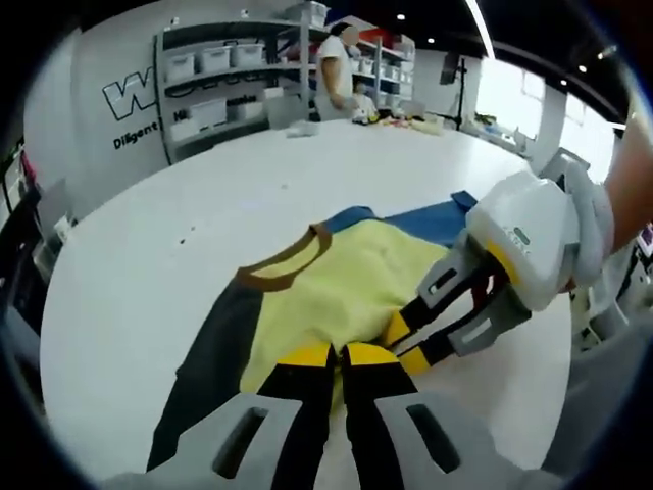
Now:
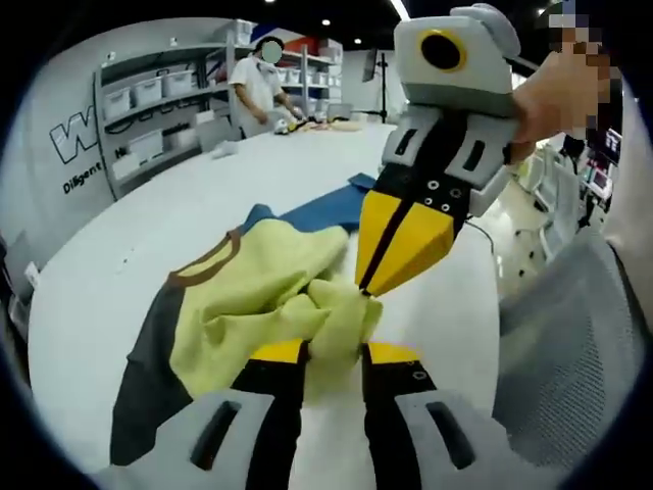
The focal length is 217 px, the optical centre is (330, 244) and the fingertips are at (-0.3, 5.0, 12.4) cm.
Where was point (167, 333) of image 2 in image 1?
[240, 349]
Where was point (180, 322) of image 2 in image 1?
[257, 336]
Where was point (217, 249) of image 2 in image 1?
[300, 246]
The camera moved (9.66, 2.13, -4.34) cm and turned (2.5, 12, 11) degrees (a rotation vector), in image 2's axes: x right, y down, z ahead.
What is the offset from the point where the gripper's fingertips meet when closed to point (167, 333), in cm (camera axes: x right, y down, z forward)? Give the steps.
Same point in image 1: (240, 349)
Lens distortion: too large to triangulate
Depth by eye ≈ 18.6 cm
Right of the camera ≈ -19.2 cm
Down from the camera ≈ 10.4 cm
Offset = (right, down, depth) - fingertips = (-19.2, 10.4, 18.6) - (-0.3, 5.0, 12.4) = (-18.9, 5.4, 6.2) cm
Is that point where the fingertips would close? no
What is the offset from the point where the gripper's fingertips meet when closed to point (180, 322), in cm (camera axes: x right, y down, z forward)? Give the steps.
Same point in image 1: (257, 336)
Lens distortion: too large to triangulate
Depth by eye ≈ 19.9 cm
Right of the camera ≈ -17.8 cm
Down from the camera ≈ 9.1 cm
Offset = (right, down, depth) - fingertips = (-17.8, 9.1, 19.9) - (-0.3, 5.0, 12.4) = (-17.5, 4.1, 7.5) cm
Is that point where the fingertips would close? no
